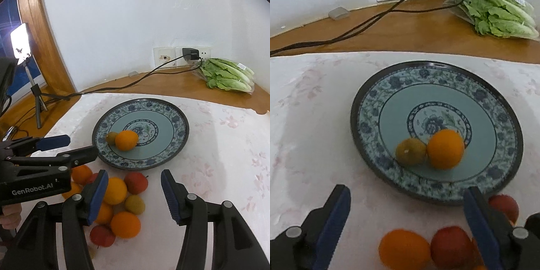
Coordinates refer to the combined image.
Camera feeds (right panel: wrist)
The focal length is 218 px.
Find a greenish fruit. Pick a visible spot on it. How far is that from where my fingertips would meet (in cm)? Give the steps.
Where the fingertips would meet: pixel (405, 189), depth ≈ 13.1 cm
Greenish fruit: pixel (410, 151), depth ≈ 17.4 cm
Ahead = object depth - fingertip depth = 17.4 - 13.1 = 4.3 cm
Right of the fingertips ≈ 0.4 cm
Down from the fingertips ≈ -1.9 cm
Total distance = √(ahead² + right² + down²) = √(4.3² + 0.4² + (-1.9)²) = 4.7 cm
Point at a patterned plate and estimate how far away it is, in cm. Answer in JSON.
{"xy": [510, 135], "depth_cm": 21.3}
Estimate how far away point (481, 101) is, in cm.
24.5
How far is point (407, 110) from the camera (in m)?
0.225
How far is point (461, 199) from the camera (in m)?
0.163
